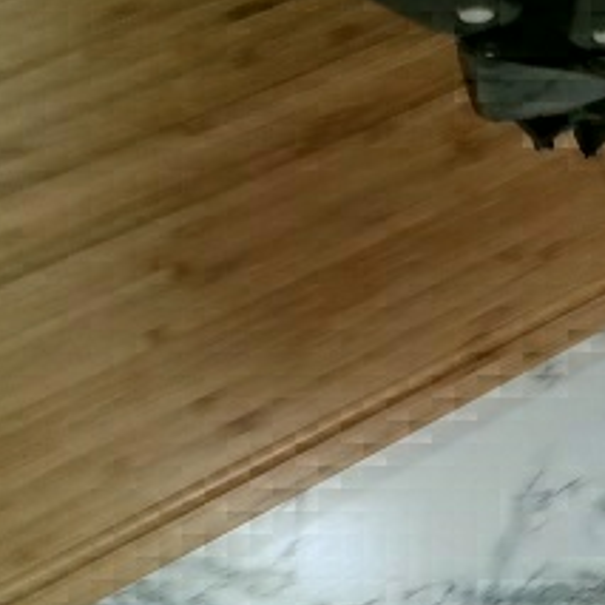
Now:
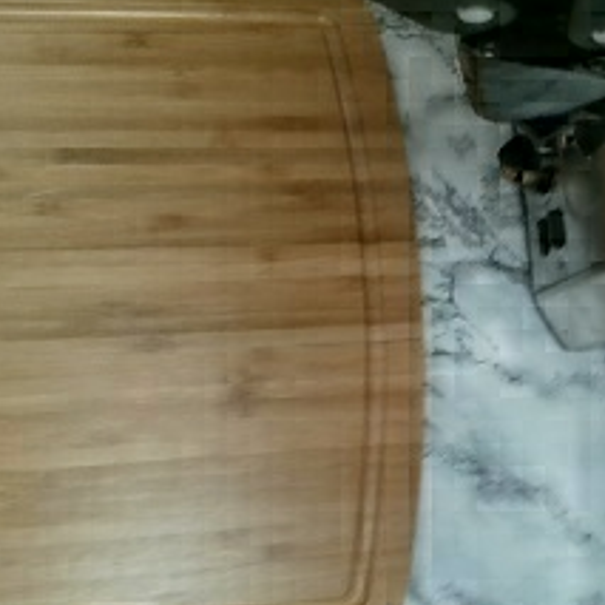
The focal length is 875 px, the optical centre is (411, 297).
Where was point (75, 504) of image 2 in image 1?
[377, 276]
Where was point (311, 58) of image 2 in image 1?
out of view
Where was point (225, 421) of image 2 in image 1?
[461, 171]
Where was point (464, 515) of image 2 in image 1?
out of view
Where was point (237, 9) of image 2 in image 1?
out of view
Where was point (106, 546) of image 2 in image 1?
[417, 299]
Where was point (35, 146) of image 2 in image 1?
[209, 15]
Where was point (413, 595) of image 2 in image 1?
out of view
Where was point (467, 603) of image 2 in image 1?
out of view
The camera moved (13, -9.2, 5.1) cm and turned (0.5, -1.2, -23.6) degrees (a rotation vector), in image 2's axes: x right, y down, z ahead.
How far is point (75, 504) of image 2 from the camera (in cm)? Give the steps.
Match in image 1: (377, 276)
Lens distortion: small
Without the rotation = (377, 276) rotated by (-0.5, 1.2, 23.6) degrees = (405, 275)
Parallax in x = 405 - 75 = 330 px
Pixels from centre = 405 - 411 = -6 px
Depth = (focal length * move right - pixels from centre * move ahead) / parallax = (875 * 13 - (-6) * 5.1) / 330 = (11375 - (-30.6)) / 330 = 11405.6 / 330 = 34.6 cm
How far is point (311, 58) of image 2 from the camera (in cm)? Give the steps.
Match in image 1: out of view, so can't triangulate
Estimated depth: about 39.6 cm
